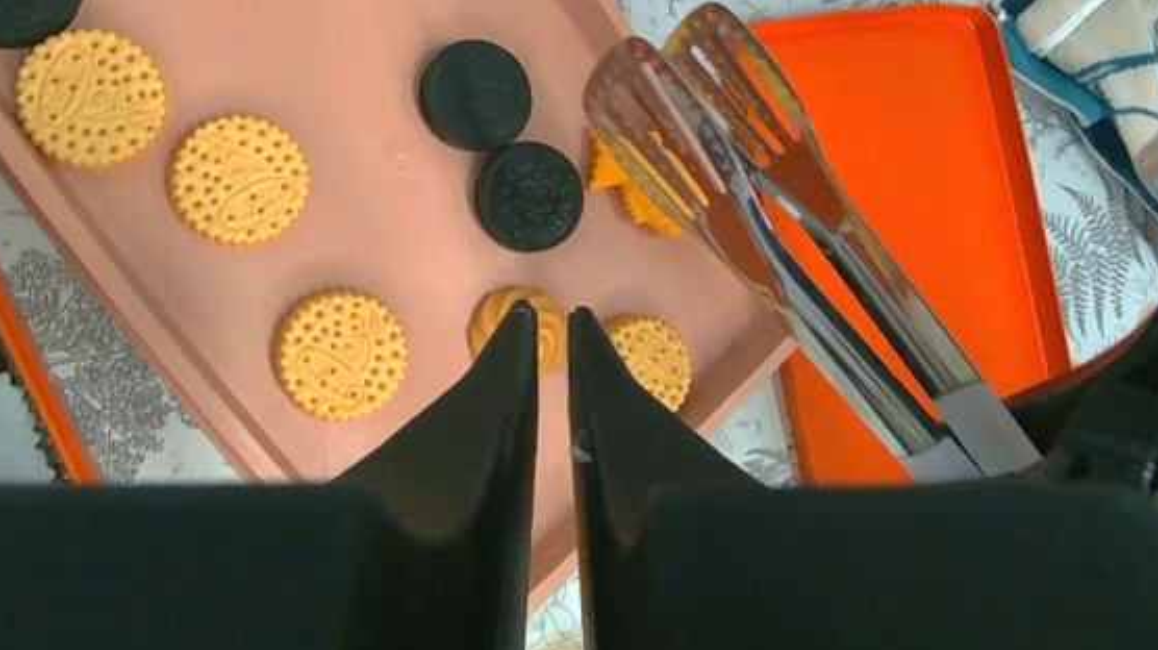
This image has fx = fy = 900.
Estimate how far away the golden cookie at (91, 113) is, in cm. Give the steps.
Real span ~ 4.7 cm
Opposite edges: (91, 30), (91, 167)
Span in the image = 167 - 30 = 137 px
Distance = focal length * real span / span in the image = 900 * 4.7 / 137 = 30.9 cm
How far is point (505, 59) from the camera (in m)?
0.37
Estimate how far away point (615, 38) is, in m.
0.39
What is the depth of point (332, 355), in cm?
32.7
